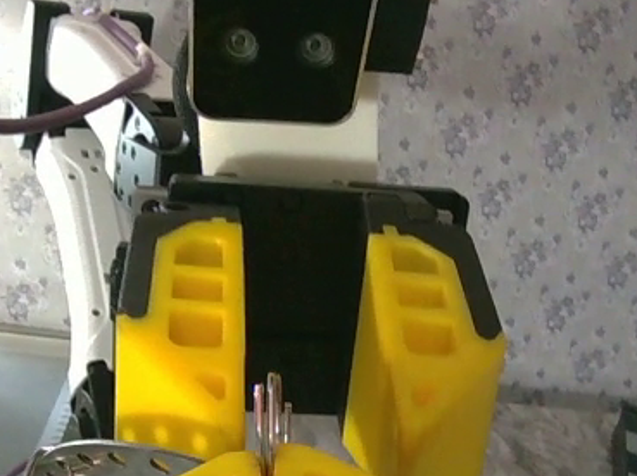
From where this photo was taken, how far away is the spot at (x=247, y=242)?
0.182 meters.
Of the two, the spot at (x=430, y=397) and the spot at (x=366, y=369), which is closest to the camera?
The spot at (x=430, y=397).
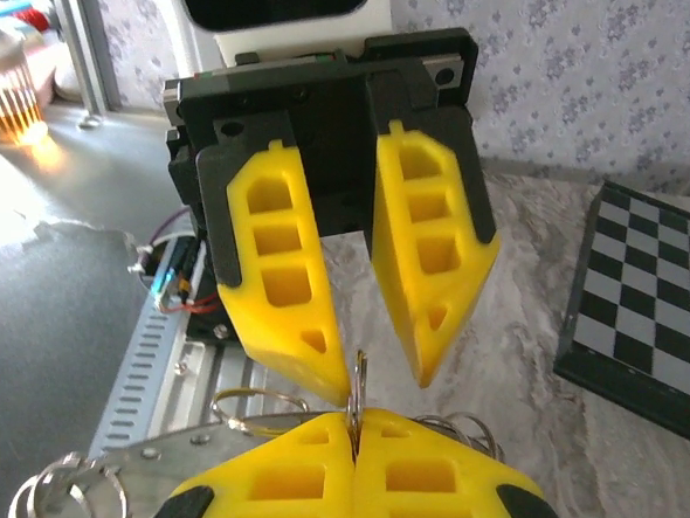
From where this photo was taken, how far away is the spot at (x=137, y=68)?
0.664 meters.
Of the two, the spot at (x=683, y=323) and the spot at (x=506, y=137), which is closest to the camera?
The spot at (x=683, y=323).
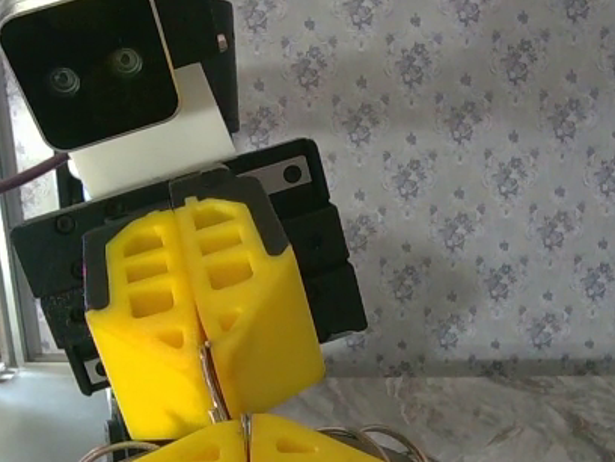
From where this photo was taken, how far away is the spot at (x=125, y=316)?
0.127 meters.
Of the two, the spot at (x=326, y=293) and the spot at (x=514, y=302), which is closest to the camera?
The spot at (x=326, y=293).
